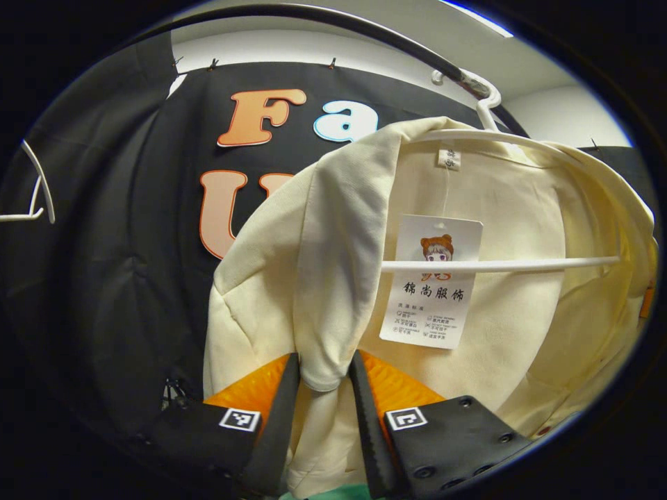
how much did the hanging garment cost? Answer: i can't tell what it cost from this photo.
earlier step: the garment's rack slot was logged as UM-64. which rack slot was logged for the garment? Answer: the rack slot was logged as UM-64.
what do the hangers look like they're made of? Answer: they look like white plastic or white-coated metal.
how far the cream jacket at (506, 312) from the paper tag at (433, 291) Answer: ~60 millimetres.
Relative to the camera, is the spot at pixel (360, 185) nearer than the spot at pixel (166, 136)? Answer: Yes.
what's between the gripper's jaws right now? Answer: it's got a bit of cream fabric from the garment on the hanger.
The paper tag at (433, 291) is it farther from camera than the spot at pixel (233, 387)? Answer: Yes.
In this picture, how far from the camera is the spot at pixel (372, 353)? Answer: ~131 millimetres.
